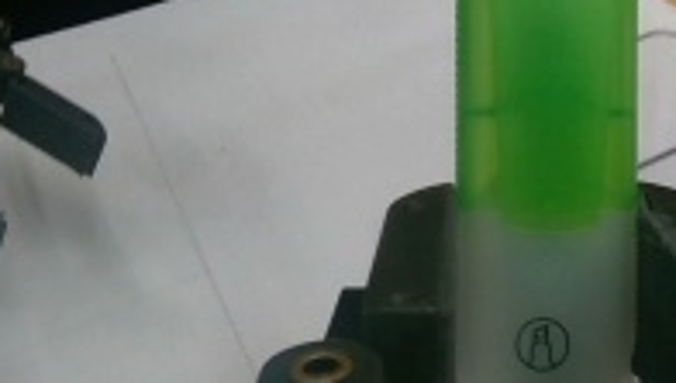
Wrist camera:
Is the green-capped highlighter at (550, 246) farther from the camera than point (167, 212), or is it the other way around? point (167, 212)
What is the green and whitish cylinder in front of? Dark gripper parts and a white surface
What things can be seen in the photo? A green and whitish cylinder, dark gripper parts, a white surface
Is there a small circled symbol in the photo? Yes
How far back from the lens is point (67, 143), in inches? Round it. 12 inches
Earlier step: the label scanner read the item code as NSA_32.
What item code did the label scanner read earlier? NSA_32
